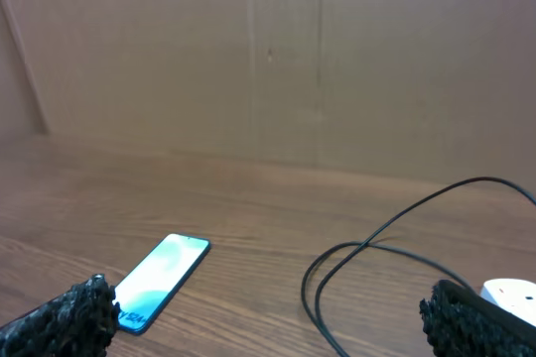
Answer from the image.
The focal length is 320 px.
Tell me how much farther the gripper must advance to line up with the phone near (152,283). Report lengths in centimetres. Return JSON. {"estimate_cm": 24.0}
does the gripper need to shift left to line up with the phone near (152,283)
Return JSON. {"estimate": true}
